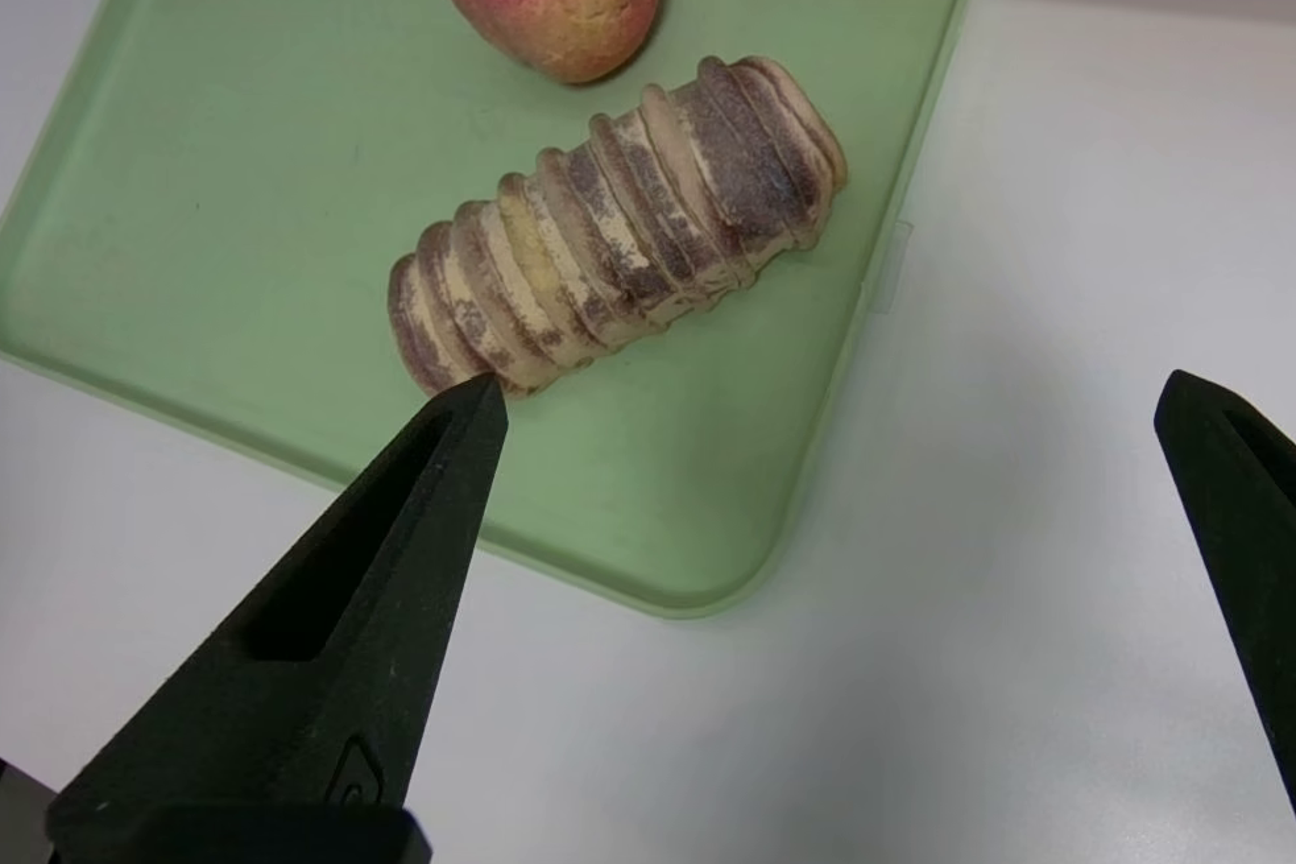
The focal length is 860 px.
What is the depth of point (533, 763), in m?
0.267
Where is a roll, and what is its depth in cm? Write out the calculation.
Location: (616, 222)
Endpoints: (402, 360), (820, 114)
Span in pixels = √((820 − 402)² + (360 − 114)²) = 485 px
True span ≈ 14.9 cm
Distance from the camera = focal length × true span / span in pixels = 860 × 14.9 / 485 = 26.4 cm
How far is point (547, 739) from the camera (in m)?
0.267
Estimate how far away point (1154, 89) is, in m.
0.260
